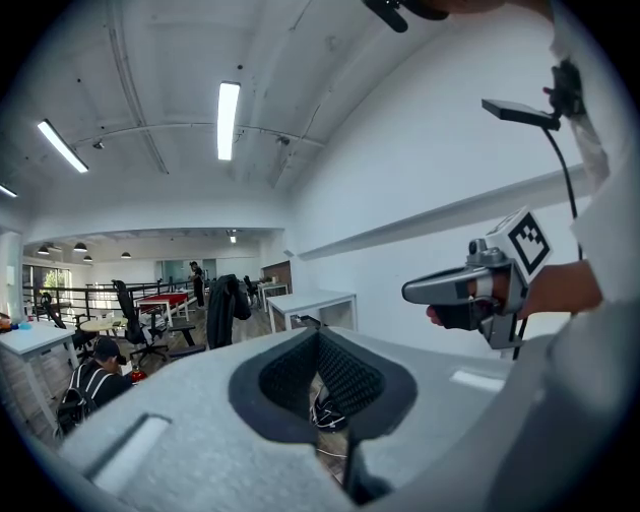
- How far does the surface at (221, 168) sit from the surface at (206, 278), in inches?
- approx 142.3 inches
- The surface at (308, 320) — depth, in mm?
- 3126 millimetres.
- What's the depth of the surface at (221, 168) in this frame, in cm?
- It's roughly 265.2 centimetres from the lens.
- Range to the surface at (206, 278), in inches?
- It's 174.3 inches away.
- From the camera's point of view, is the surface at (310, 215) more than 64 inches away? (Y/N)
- Y
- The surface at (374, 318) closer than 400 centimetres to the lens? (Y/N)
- Y
